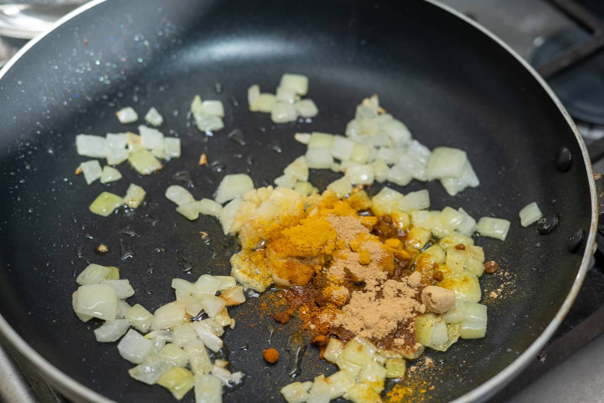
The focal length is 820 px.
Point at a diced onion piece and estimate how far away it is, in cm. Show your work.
Pixel: (150, 369)
Opposite edges: (130, 376), (171, 362)
Size in pixels = sqrt((171 - 130)^2 + (376 - 362)^2) = 43 px
Actual size: about 1.8 cm
Depth = focal length * actual size / size in pixels = 820 * 1.8 / 43 = 34.3 cm
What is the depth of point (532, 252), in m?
0.390
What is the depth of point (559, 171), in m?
0.401
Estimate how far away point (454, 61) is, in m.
0.457
